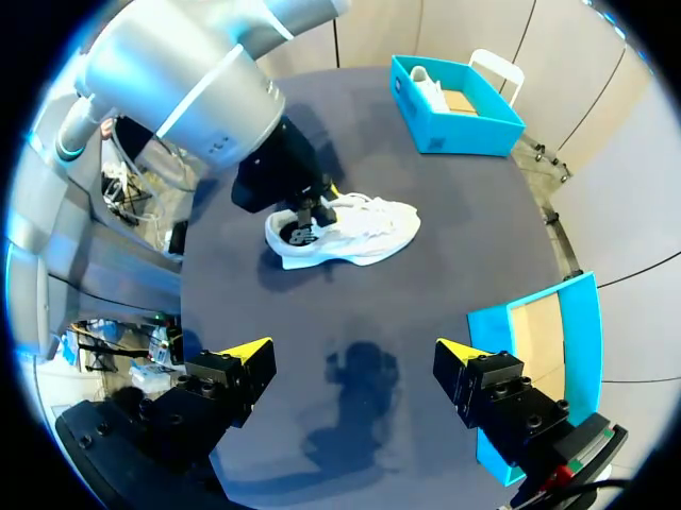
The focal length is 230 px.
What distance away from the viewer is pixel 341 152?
0.525 metres

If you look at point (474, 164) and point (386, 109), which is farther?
point (386, 109)

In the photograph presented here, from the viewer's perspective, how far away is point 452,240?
450mm

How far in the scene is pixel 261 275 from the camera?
43.8 centimetres

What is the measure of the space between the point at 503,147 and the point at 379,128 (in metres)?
0.369

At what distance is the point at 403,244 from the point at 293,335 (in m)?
0.273

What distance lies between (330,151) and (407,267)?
35.1 centimetres

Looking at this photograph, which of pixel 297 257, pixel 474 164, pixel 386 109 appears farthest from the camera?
pixel 386 109

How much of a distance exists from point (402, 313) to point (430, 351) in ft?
0.304

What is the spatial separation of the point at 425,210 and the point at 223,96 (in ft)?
1.451

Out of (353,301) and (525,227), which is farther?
(525,227)

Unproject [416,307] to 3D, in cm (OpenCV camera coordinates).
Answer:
(11.7, 8.9, 41.3)

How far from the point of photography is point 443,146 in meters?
0.489

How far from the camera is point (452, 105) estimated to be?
58.2cm

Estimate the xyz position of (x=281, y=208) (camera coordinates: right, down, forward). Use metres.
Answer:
(-0.169, -0.120, 0.482)

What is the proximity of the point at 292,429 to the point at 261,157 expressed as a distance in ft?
1.536

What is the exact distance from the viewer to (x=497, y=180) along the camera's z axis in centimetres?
49.8

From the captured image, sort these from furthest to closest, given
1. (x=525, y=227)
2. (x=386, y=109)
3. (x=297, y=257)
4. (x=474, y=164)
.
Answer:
1. (x=386, y=109)
2. (x=474, y=164)
3. (x=525, y=227)
4. (x=297, y=257)

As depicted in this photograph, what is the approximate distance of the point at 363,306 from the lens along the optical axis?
417 millimetres

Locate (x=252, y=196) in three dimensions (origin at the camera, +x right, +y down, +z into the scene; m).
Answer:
(-0.115, -0.073, 0.225)

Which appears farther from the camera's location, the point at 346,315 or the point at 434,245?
the point at 434,245

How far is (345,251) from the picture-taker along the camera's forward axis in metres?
0.397

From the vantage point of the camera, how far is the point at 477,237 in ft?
1.480
